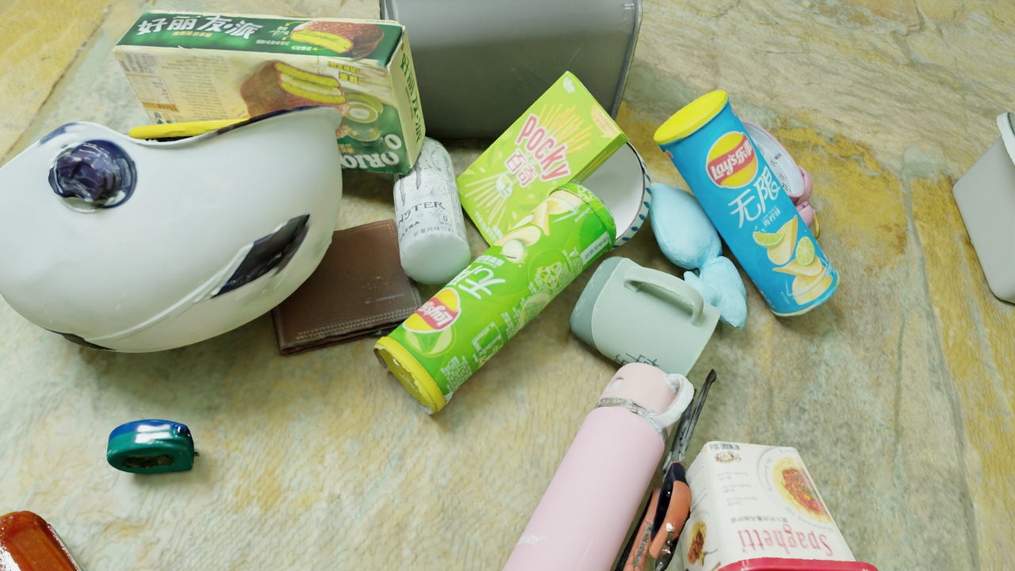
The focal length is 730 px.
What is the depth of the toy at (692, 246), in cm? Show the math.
Opposite edges: (652, 183), (744, 325)
Real span ≈ 16.1 cm
Apparent span = √((744 - 652)² + (325 - 183)²) = 169 px
Distance = focal length · real span / apparent span = 730 · 16.1 / 169 = 69.5 cm
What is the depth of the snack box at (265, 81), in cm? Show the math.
Opposite edges: (130, 85), (420, 98)
Real span ≈ 24.9 cm
Apparent span = √((420 - 130)² + (98 - 85)²) = 290 px
Distance = focal length · real span / apparent span = 730 · 24.9 / 290 = 62.7 cm
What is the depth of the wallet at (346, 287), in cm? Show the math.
Opposite edges: (272, 319), (415, 285)
Real span ≈ 12.5 cm
Apparent span = √((415 - 272)² + (319 - 285)²) = 147 px
Distance = focal length · real span / apparent span = 730 · 12.5 / 147 = 62.1 cm
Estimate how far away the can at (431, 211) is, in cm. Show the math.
Opposite edges: (424, 139), (452, 279)
Real span ≈ 12.6 cm
Apparent span = √((452 - 424)² + (279 - 139)²) = 143 px
Distance = focal length · real span / apparent span = 730 · 12.6 / 143 = 64.3 cm
